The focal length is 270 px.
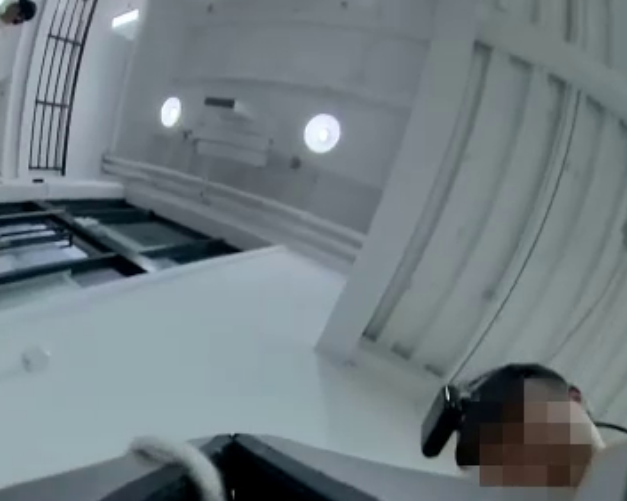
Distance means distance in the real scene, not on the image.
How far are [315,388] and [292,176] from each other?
4464 millimetres

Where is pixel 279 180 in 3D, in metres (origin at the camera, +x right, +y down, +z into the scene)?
(-0.606, -1.352, 5.208)

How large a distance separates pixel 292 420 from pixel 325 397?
0.889 ft

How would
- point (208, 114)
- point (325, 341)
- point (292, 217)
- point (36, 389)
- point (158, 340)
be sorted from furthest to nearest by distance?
point (208, 114) → point (292, 217) → point (325, 341) → point (158, 340) → point (36, 389)

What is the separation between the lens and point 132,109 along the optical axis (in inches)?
210.66

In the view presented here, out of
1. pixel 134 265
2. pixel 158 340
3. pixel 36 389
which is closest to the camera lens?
pixel 36 389

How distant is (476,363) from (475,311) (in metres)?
0.301

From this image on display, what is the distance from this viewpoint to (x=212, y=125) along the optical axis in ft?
16.450

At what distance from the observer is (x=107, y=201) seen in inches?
176.29

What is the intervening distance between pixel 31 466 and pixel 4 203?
4.715 metres

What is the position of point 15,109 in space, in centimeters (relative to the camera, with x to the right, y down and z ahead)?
(-489.2, -295.7, 278.0)

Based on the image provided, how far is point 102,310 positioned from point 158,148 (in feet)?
18.685

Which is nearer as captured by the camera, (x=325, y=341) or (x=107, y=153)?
(x=325, y=341)

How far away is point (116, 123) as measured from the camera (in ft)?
17.294

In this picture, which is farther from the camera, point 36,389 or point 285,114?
point 285,114

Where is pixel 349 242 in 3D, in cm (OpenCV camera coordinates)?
(51.5, -12.0, 405.7)

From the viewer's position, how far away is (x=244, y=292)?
199.2cm

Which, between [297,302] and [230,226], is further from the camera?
[230,226]

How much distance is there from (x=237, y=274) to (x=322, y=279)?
1145 millimetres

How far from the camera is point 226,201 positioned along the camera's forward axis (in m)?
4.535

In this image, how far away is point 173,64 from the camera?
5.282 meters

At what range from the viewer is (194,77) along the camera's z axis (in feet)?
18.070

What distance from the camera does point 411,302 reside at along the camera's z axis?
5.413ft
